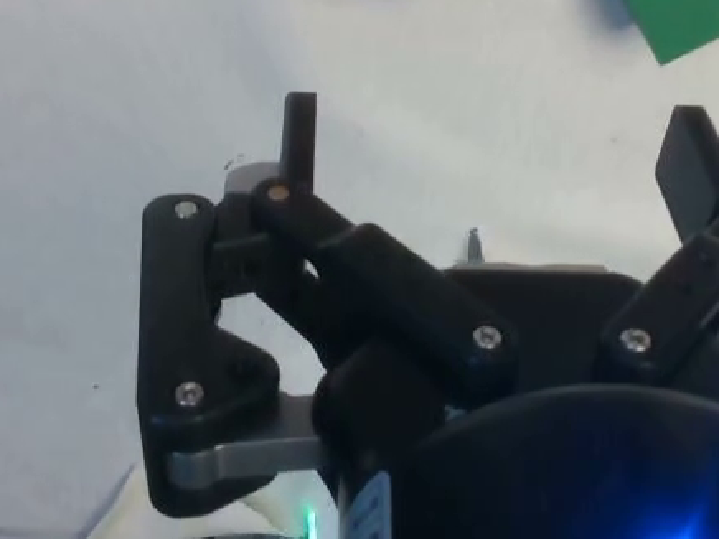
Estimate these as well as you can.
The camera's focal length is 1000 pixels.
**Find out if the point at x=589, y=216 is farther than 100 cm from the camera
(Y/N)**
N

**distance the point at x=112, y=314 and the point at x=563, y=88**
32.2 cm

**Report the depth value at the point at x=112, y=314.**
66.3 cm

**What distance separates the point at x=373, y=170 from the camera?**
59.6 cm

**The point at x=589, y=165 and the point at x=592, y=42: distance?**
8.1 cm

